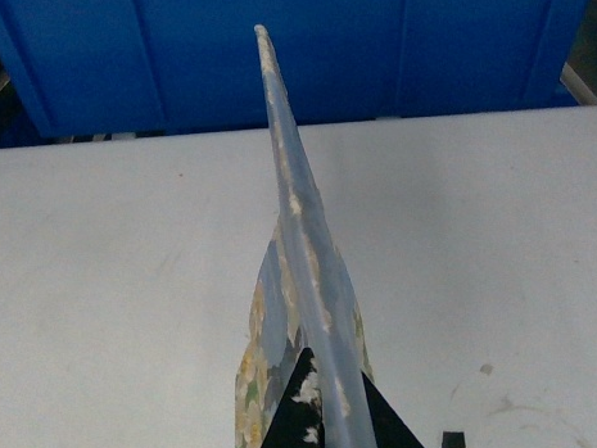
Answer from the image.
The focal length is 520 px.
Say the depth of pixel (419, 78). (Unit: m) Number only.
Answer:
0.420
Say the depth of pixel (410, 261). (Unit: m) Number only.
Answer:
0.302
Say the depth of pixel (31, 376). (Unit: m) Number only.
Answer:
0.268
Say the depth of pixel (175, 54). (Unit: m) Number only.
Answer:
0.399
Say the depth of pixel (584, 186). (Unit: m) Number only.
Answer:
0.330
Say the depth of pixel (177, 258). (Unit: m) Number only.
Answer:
0.313
